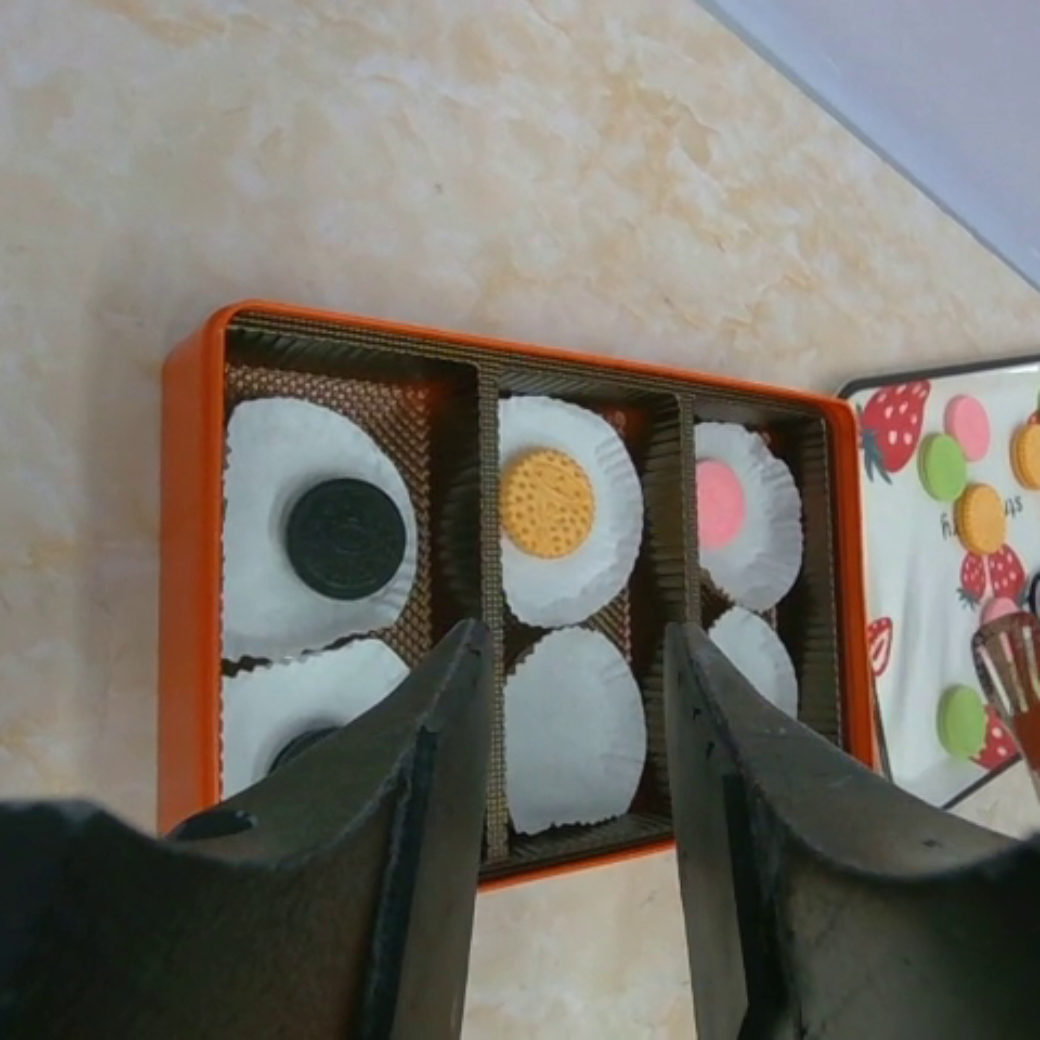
Prompt: Which of the pink cookie located at (718, 482) or the black cookie located at (347, 536) could be slid right, as the camera sees it, without getting any closer to the other?
[A] the pink cookie [B] the black cookie
Response: A

Prompt: Where should a robot be, left or right of the black cookie located at (347, 536), to pull it away from the side edge of the picture it's nearest?
[A] left [B] right
Response: B

Prompt: Should a rope on the orange box located at (271, 347) be pulled rightwards to centre it in the frame?
[A] yes [B] no
Response: A

Prompt: If the orange cookie located at (544, 497) and the pink cookie located at (718, 482) were packed into a tray keeping their left-to-right order from the photo, which end would the pink cookie located at (718, 482) go in, right or left?
[A] right [B] left
Response: A

